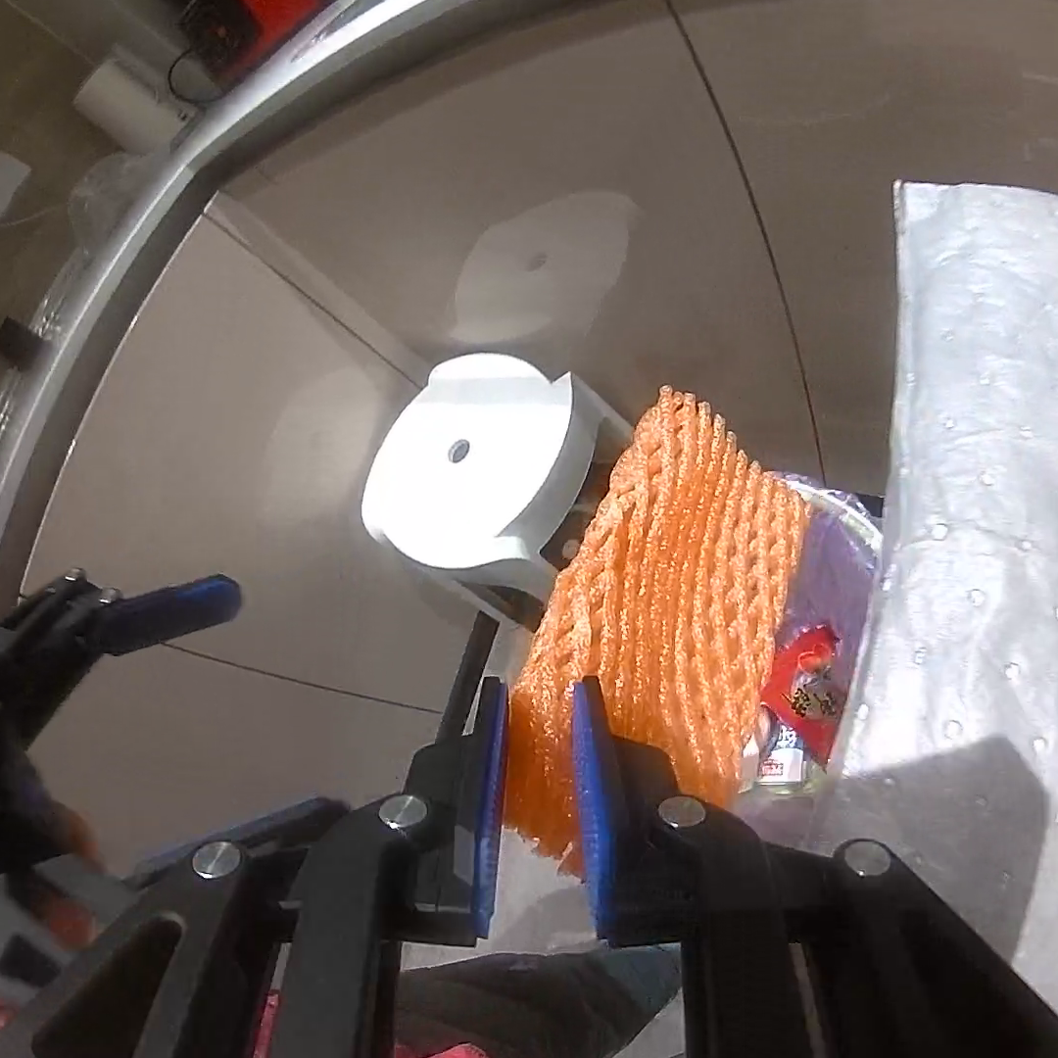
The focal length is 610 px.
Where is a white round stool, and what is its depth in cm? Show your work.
Pixel: (479, 469)
Edges: (436, 576), (540, 372)
Size in pixels = sqrt((540 - 436)^2 + (576 - 372)^2) = 229 px
Real size: about 26.1 cm
Depth = focal length * real size / size in pixels = 610 * 26.1 / 229 = 69.5 cm
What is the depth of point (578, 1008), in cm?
46.0
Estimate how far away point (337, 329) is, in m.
0.699
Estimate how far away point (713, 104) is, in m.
0.304
